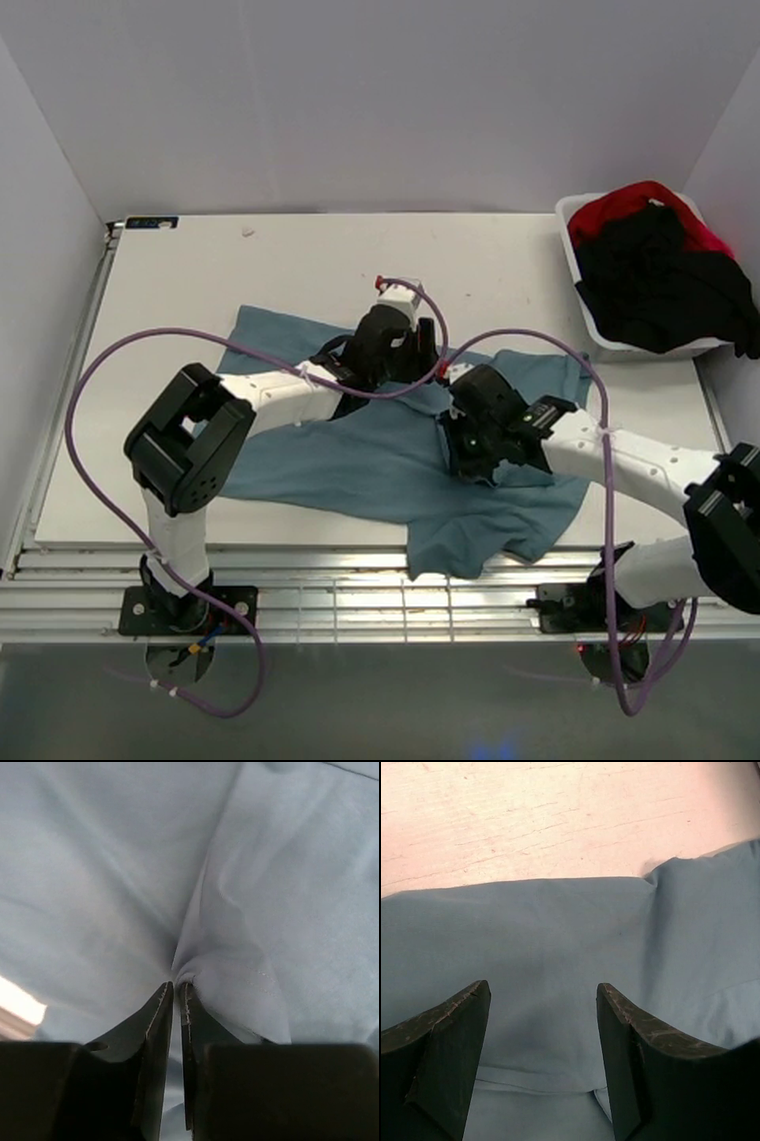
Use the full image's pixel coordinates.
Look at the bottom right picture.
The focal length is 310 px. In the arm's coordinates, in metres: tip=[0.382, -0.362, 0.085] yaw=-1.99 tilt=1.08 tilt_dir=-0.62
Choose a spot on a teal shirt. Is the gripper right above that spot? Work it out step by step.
Teal shirt: pixel (543, 936)
Where the gripper would land: (513, 993)
Error right in the picture ≈ 0.019 m
Error up in the picture ≈ 0.040 m
Picture right, in the arm's axes = (cos(yaw), sin(yaw)) = (cos(-1.99), sin(-1.99)) = (-0.407, -0.913)
Picture up, in the arm's axes = (-sin(yaw), cos(yaw)) = (0.913, -0.407)
Move = error right × picture right + error up × picture up = 0.019 × (-0.407, -0.913) + 0.040 × (0.913, -0.407) = (0.029, -0.034) m
Goal = tip + move = (0.382, -0.362) + (0.029, -0.034) = (0.411, -0.396) m
Distance to move = √(0.029² + (-0.034)²) = 0.045 m
Lined up (within 0.02 m)? 0.045 ≥ 0.02, so no
